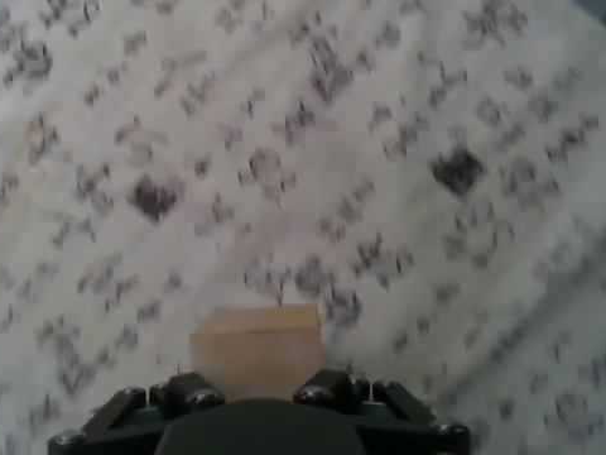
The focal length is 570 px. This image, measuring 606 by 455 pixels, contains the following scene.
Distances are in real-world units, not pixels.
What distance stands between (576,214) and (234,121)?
0.861 ft

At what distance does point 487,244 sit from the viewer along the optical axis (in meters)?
0.438

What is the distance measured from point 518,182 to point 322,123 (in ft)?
0.497

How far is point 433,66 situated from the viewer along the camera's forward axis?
1.403 feet

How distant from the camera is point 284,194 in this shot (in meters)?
0.434

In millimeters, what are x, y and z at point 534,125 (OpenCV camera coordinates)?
(170, -75, 432)

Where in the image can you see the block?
[254, 348]

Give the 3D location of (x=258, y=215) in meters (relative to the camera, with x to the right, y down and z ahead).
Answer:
(-0.034, -0.009, 0.436)

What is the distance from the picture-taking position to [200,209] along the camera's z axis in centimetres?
43.5

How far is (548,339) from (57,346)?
1.244ft

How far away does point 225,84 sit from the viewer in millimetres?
428

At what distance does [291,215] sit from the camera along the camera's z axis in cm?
43.6

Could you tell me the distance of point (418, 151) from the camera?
43.2 centimetres

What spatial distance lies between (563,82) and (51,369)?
1.466ft

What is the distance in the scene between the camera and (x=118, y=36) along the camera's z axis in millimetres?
425
